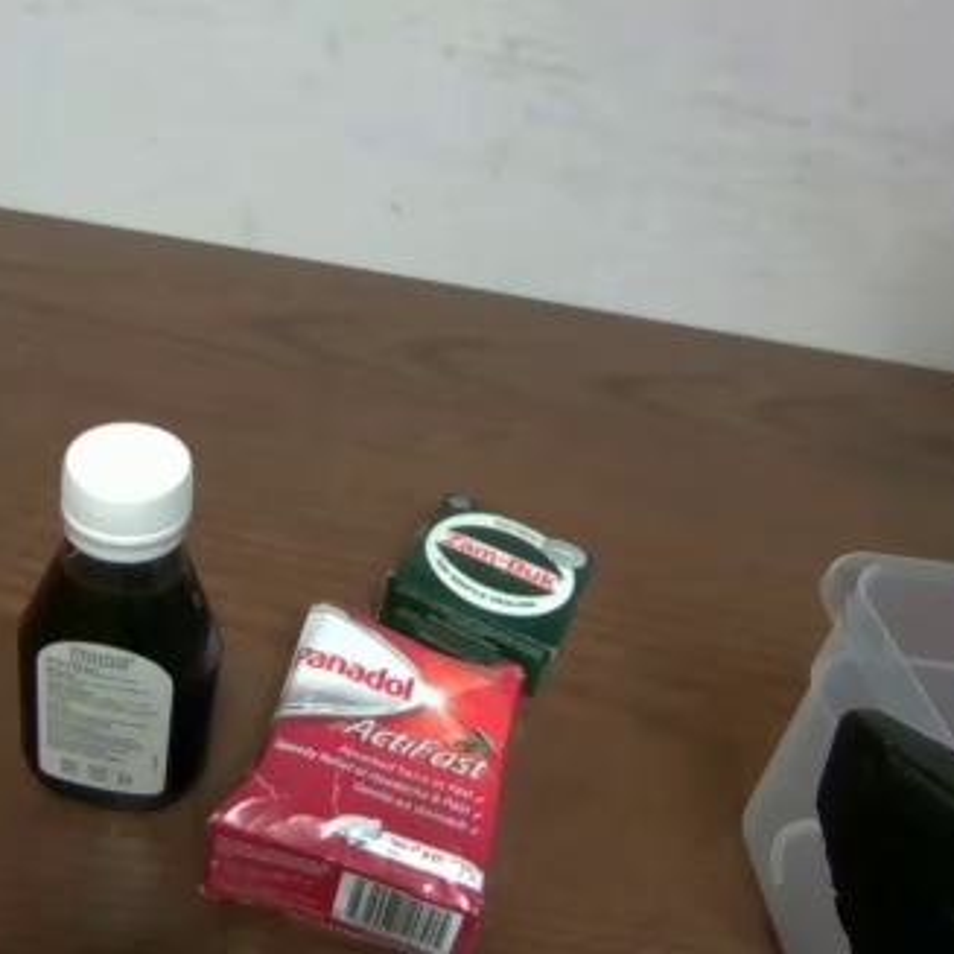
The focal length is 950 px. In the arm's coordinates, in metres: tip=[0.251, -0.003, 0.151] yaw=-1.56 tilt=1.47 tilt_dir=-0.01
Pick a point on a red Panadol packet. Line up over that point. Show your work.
Red Panadol packet: pixel (354, 824)
Where the gripper would land: below the picture
Error right in the picture ≈ 0.026 m
Error up in the picture ≈ 0.086 m
Picture right, in the arm's axes = (cos(yaw), sin(yaw)) = (cos(-1.56), sin(-1.56)) = (0.011, -1.000)
Picture up, in the arm's axes = (-sin(yaw), cos(yaw)) = (1.000, 0.011)
Move = error right × picture right + error up × picture up = 0.026 × (0.011, -1.000) + 0.086 × (1.000, 0.011) = (0.086, -0.025) m
Target = tip + move = (0.251, -0.003) + (0.086, -0.025) = (0.337, -0.028) m
Distance to move = √(0.086² + (-0.025)²) = 0.090 m
Already lined up (within 0.02 m)? 0.090 ≥ 0.02, so no
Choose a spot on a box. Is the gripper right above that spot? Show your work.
Box: pixel (482, 587)
Where the gripper would land: below the picture
Error right in the picture ≈ 0.072 m
Error up in the picture ≈ 0.189 m
Picture right, in the arm's axes = (cos(yaw), sin(yaw)) = (cos(-1.56), sin(-1.56)) = (0.011, -1.000)
Picture up, in the arm's axes = (-sin(yaw), cos(yaw)) = (1.000, 0.011)
Move = error right × picture right + error up × picture up = 0.072 × (0.011, -1.000) + 0.189 × (1.000, 0.011) = (0.190, -0.070) m
Target = tip + move = (0.251, -0.003) + (0.190, -0.070) = (0.441, -0.073) m
Distance to move = √(0.190² + (-0.070)²) = 0.202 m
Lined up (within 0.02 m)? 0.202 ≥ 0.02, so no
